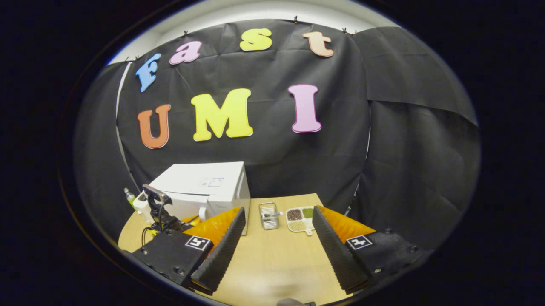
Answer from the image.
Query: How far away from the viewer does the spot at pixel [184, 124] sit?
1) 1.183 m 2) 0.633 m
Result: 2) 0.633 m
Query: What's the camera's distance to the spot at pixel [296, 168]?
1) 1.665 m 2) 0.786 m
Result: 2) 0.786 m
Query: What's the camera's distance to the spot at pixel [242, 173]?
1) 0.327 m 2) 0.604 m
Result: 2) 0.604 m
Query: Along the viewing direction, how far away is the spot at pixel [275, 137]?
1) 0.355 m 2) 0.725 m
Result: 2) 0.725 m
